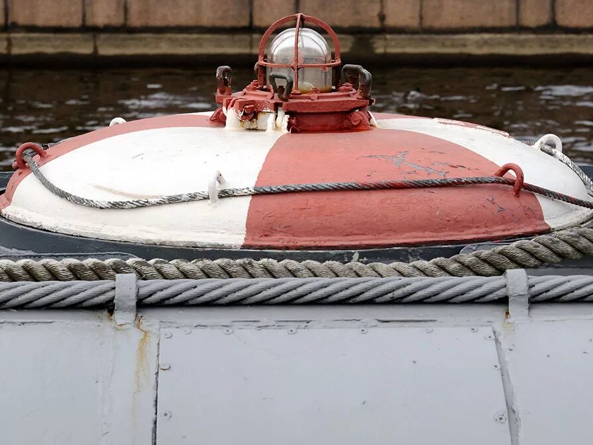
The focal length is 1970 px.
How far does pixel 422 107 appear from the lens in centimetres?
2455

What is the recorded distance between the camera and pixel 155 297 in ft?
16.1

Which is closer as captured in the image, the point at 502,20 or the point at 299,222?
the point at 299,222

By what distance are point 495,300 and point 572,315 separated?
20 centimetres

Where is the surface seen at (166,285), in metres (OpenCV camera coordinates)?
(-0.32, 0.16, 4.91)

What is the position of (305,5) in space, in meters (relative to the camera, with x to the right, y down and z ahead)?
(0.13, -3.32, 30.16)

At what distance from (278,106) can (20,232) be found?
106 cm

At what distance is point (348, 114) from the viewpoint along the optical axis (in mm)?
7059

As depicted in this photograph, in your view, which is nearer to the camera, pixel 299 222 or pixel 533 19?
pixel 299 222

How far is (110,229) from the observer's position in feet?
20.2

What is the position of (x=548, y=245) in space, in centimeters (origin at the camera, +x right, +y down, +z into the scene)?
(70, 6, 544)

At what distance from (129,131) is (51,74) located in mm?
21700

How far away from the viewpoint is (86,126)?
22.5 metres

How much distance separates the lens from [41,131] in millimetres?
21860

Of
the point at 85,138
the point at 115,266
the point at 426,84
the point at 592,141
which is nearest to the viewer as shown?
the point at 115,266

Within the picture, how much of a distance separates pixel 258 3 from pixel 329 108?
23.3m

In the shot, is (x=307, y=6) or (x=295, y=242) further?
(x=307, y=6)

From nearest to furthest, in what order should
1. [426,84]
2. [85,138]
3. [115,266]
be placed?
[115,266], [85,138], [426,84]

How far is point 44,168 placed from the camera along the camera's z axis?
268 inches

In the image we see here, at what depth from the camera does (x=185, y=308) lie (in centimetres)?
502

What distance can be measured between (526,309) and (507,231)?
1.07 m

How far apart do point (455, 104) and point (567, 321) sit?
1997cm

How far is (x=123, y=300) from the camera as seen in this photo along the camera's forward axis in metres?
4.90
